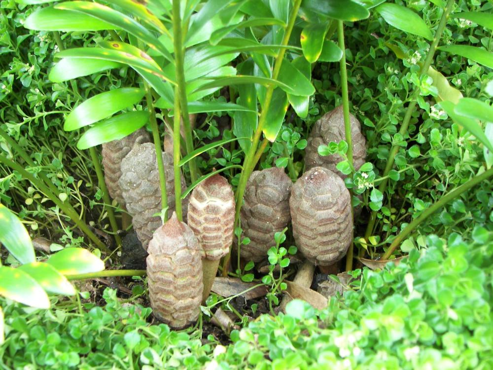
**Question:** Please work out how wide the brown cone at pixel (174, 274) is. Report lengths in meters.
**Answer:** 0.051 meters.

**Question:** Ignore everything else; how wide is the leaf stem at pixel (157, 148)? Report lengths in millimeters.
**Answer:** 6 millimeters.

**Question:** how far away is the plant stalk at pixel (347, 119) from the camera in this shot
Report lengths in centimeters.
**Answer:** 82.6 centimeters.

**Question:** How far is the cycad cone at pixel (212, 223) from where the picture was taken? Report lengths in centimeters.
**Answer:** 77.7 centimeters.

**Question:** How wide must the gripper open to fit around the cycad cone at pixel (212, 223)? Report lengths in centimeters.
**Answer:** 4.5 centimeters.

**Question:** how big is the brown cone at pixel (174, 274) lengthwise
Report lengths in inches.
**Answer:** 4.4 inches.

